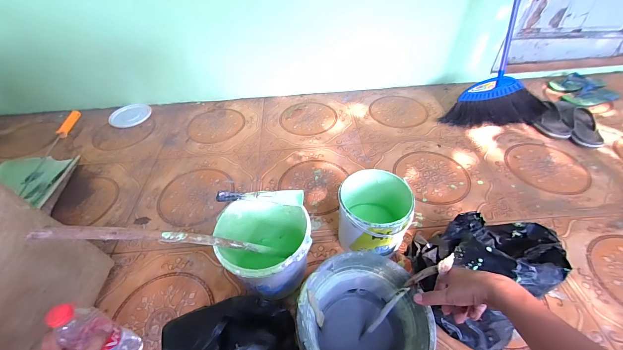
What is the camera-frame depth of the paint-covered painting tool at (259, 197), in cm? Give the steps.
Edges: (216, 198), (303, 198)
Physical span across the view ≈ 20.8 cm
Span in pixels = 303 − 216 = 87 px
Focal length ≈ 280 px
Distance = focal length × physical span ÷ span in pixels = 280 × 20.8 ÷ 87 = 66.9 cm
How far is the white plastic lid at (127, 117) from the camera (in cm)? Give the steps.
Edges: (108, 122), (151, 109)
Physical span across the view ≈ 21.2 cm
Span in pixels = √((151 − 108)² + (122 − 109)²) = 45 px
Distance = focal length × physical span ÷ span in pixels = 280 × 21.2 ÷ 45 = 131.9 cm
